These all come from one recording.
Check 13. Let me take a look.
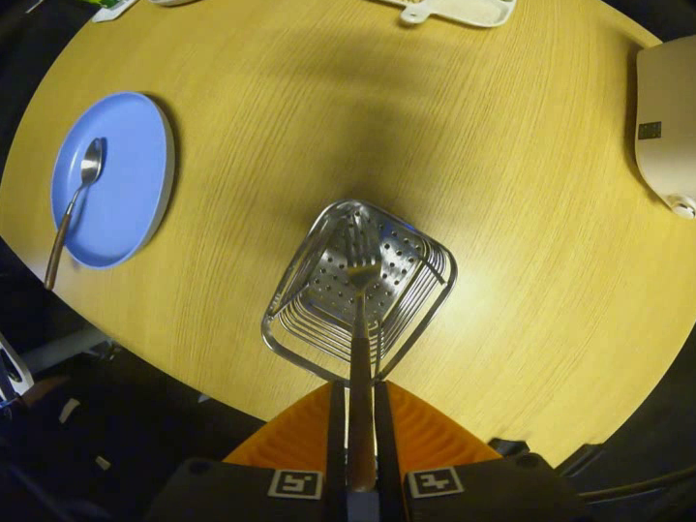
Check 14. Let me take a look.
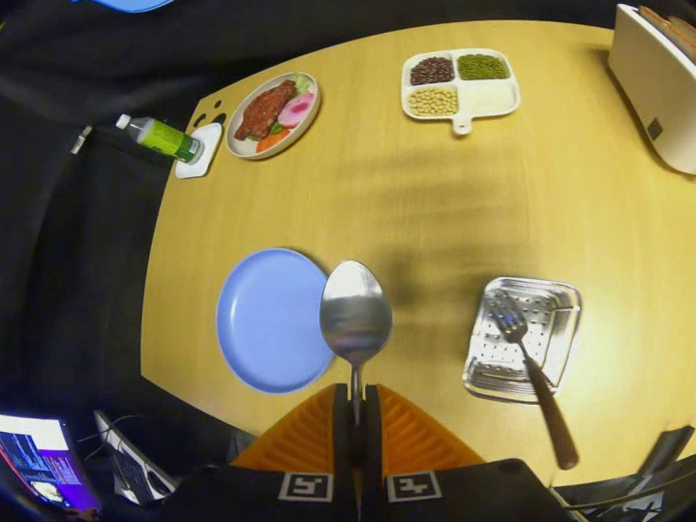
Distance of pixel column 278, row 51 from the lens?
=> Estimated at 57.8 cm.
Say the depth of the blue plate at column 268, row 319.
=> It's about 41.6 cm away.
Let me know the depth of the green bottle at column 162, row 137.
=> The camera is 51.3 cm from the green bottle at column 162, row 137.
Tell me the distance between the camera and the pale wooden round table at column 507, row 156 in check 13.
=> Close to 22.8 cm.
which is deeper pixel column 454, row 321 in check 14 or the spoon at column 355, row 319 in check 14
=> Pixel column 454, row 321 in check 14 sits farther back.
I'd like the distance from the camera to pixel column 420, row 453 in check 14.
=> Somewhere near 7.8 cm.
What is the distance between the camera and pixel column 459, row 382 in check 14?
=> It's roughly 29.3 cm from the lens.
